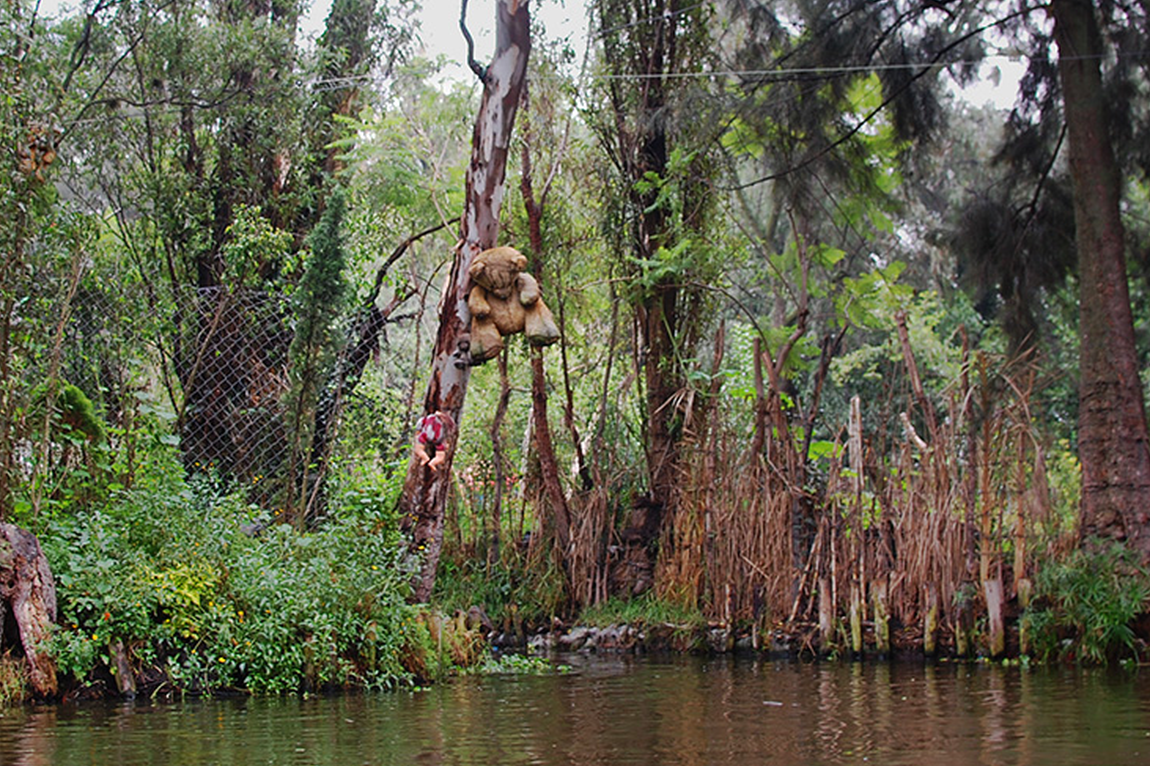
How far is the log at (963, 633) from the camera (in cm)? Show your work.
Edge pixels: (963, 601), (962, 658)
Physical span ≈ 41.4 cm
Apparent span = √((963 - 962)² + (658 - 601)²) = 57 px
Focal length ≈ 1260 px
Depth = focal length · physical span / apparent span = 1260 · 41.4 / 57 = 915.2 cm
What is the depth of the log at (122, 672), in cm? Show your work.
Edge pixels: (113, 640), (131, 699)
Physical span ≈ 32.0 cm
Apparent span = √((131 - 113)² + (699 - 640)²) = 62 px
Depth = focal length · physical span / apparent span = 1260 · 32.0 / 62 = 650.3 cm
